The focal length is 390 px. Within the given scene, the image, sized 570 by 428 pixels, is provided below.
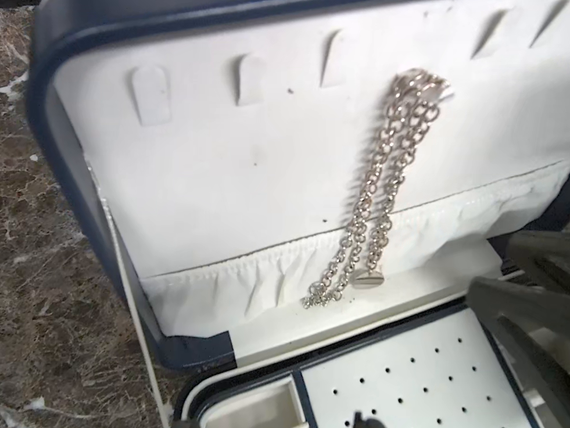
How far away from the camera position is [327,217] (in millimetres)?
171

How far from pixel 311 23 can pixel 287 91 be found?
20mm

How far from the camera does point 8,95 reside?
332 mm

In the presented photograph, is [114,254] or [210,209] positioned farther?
[210,209]

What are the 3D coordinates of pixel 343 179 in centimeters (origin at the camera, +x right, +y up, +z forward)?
(2.3, 1.3, 15.6)

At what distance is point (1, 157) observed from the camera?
306 millimetres

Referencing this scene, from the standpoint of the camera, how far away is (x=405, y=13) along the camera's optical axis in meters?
0.110

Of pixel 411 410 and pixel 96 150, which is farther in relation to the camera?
pixel 411 410

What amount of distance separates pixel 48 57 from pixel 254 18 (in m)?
0.044

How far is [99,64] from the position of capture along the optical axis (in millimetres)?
93

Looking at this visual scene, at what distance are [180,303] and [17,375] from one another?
15.3 cm

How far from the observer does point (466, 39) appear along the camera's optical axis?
0.124 m

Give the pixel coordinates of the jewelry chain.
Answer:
[390,153]

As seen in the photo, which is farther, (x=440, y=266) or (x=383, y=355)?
(x=440, y=266)

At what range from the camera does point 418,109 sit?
0.136m

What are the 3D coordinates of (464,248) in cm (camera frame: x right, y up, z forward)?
(10.9, -1.9, 24.0)

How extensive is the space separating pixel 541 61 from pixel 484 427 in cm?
16.2

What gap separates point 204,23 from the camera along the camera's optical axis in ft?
0.283
